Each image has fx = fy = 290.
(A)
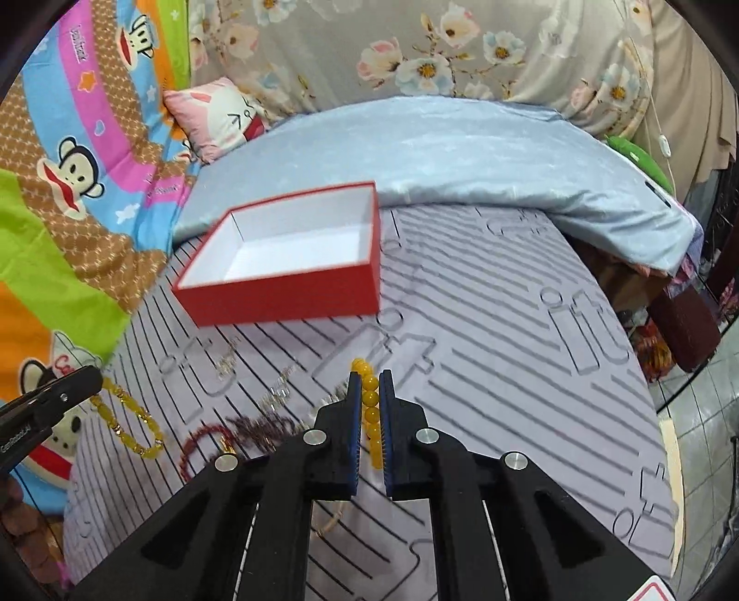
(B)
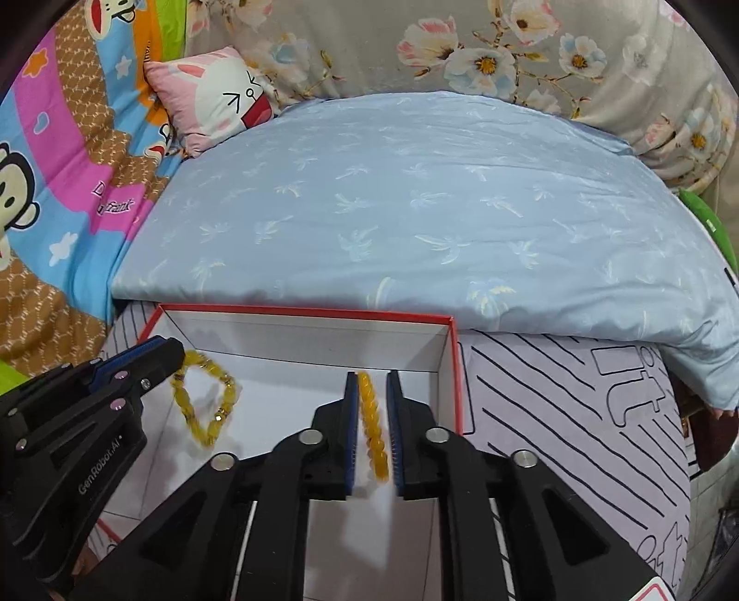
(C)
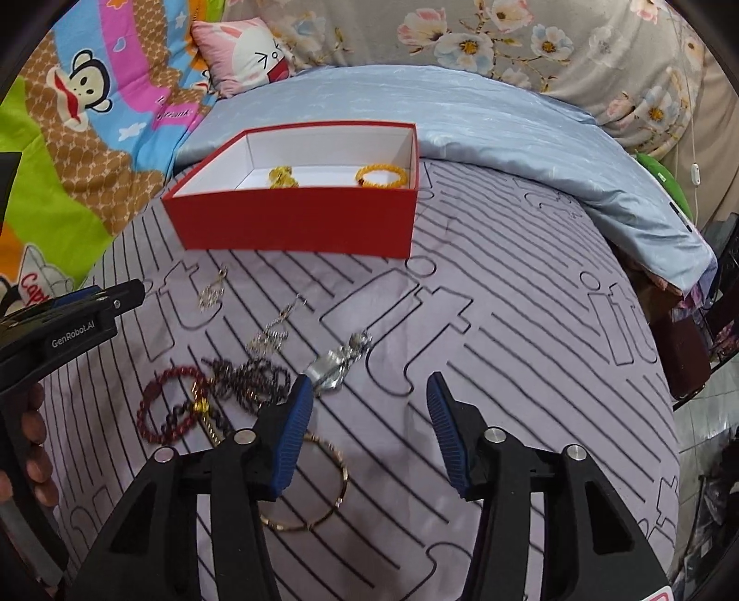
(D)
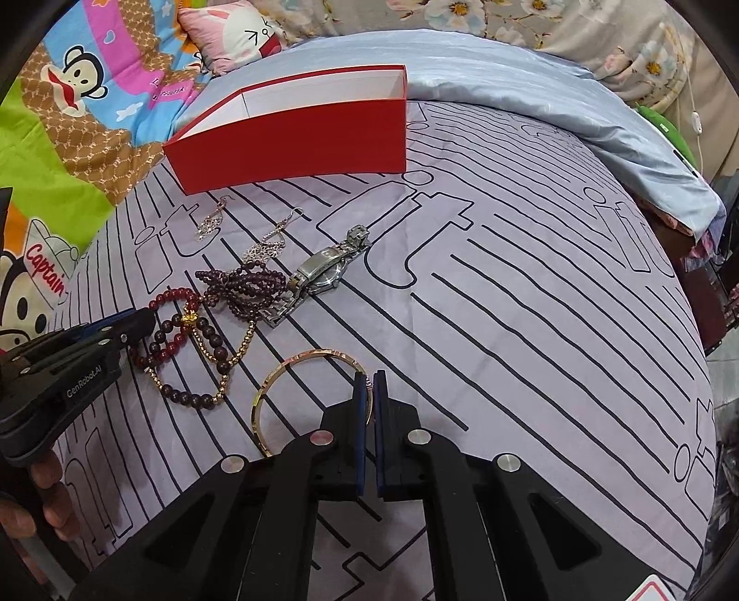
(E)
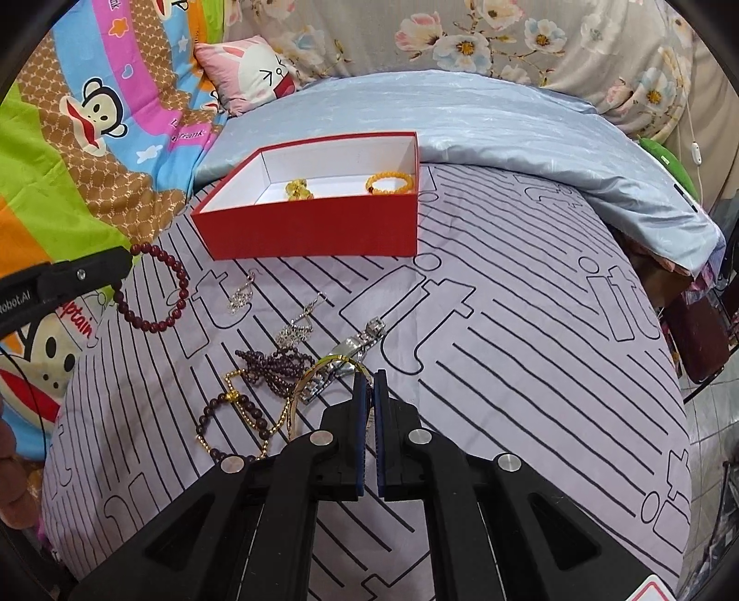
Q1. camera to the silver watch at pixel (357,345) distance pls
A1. roughly 0.202 metres

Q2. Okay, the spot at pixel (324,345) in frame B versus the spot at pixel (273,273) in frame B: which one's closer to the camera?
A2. the spot at pixel (324,345) in frame B

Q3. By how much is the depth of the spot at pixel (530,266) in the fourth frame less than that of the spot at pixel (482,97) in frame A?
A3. 0.689 metres

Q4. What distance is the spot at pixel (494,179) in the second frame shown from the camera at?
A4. roughly 0.343 metres

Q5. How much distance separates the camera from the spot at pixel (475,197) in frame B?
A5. roughly 0.310 metres

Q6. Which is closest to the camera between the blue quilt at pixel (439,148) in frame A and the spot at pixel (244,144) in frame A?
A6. the blue quilt at pixel (439,148) in frame A

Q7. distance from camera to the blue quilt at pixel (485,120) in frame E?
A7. roughly 0.453 metres

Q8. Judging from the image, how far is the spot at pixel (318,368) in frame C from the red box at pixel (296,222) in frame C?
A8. roughly 0.116 metres

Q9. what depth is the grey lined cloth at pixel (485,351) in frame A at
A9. roughly 0.239 metres

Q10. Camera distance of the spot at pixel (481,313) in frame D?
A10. roughly 0.145 metres

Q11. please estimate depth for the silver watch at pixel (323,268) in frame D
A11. roughly 0.161 metres

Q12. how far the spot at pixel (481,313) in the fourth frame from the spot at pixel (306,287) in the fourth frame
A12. roughly 0.098 metres

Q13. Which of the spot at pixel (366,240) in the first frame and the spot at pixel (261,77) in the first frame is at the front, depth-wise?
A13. the spot at pixel (366,240) in the first frame

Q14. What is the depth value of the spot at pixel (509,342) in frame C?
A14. roughly 0.187 metres

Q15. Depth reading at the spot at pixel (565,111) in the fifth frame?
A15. roughly 0.627 metres

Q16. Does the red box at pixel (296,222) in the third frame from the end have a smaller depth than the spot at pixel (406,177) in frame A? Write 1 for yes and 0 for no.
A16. 1

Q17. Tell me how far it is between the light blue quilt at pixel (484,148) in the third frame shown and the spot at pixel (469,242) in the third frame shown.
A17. roughly 0.197 metres

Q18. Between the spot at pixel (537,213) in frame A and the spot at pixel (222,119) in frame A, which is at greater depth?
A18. the spot at pixel (222,119) in frame A

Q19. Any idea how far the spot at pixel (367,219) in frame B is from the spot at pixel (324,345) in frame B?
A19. roughly 0.151 metres

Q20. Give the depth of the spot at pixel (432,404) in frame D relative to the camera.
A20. roughly 0.124 metres

